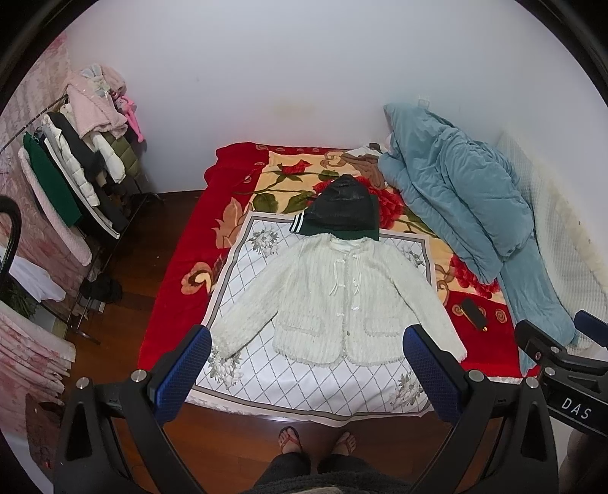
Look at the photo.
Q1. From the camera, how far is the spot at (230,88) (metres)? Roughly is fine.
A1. approx. 1.08 m

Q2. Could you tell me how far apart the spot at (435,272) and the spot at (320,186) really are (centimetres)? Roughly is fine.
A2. approx. 68 cm

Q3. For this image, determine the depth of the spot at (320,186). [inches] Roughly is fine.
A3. approx. 45 in

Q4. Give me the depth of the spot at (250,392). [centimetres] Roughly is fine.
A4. approx. 58 cm

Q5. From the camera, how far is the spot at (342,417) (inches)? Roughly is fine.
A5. approx. 22 in

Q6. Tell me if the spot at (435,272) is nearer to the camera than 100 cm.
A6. yes

